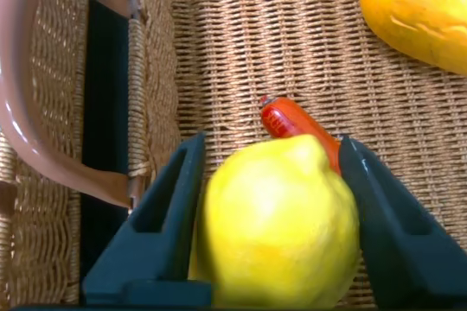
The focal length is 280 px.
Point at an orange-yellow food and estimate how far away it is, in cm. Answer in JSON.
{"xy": [451, 34], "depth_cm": 17.1}
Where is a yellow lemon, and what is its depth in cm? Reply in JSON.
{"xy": [273, 225], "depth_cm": 9.2}
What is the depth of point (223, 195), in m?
0.104
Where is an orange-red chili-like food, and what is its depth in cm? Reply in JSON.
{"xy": [296, 125], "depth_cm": 18.4}
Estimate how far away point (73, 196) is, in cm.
20.2
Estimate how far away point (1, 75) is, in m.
0.095
